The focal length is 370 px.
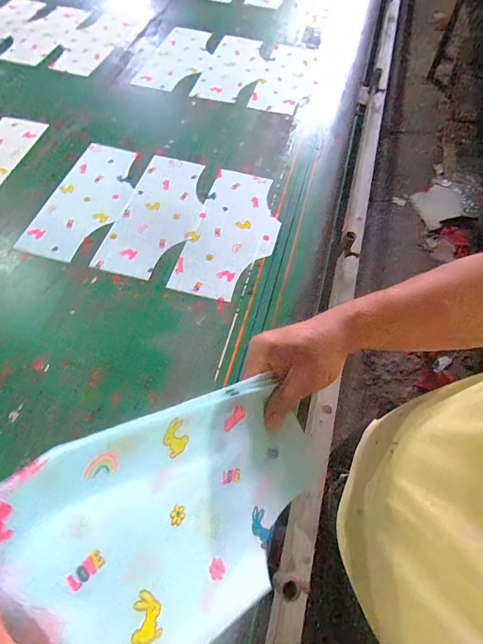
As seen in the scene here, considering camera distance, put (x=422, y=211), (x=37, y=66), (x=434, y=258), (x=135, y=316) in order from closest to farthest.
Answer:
(x=135, y=316)
(x=37, y=66)
(x=434, y=258)
(x=422, y=211)

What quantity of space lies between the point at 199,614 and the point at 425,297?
1.106 ft

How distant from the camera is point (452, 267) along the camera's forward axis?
15.50 inches

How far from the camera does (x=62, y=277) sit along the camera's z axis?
2.131 ft

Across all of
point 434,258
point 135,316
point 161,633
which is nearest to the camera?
point 161,633

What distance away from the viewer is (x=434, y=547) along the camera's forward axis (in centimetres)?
27.3

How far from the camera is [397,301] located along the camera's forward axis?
0.373 metres

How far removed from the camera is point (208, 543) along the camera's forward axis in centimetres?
27.6

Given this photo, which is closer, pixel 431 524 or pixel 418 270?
pixel 431 524

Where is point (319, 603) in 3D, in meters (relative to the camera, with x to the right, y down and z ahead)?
(0.103, 0.372, 0.487)

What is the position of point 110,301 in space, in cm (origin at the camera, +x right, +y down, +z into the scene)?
(-22.3, -3.4, 63.0)

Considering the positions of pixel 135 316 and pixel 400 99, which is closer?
pixel 135 316

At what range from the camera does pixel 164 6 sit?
1.143m

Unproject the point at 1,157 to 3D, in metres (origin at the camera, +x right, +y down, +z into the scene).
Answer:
(-0.529, -0.361, 0.812)

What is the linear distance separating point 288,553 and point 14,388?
455mm

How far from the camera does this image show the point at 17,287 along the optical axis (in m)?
0.643

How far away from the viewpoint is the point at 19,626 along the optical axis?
0.594ft

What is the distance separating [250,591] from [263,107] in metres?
0.972

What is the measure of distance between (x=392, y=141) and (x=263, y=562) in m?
2.771

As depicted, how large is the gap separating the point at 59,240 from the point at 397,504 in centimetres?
67.7

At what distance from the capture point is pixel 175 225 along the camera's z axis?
0.714 m

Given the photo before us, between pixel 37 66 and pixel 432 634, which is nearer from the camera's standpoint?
pixel 432 634

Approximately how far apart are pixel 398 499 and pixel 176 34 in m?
1.292
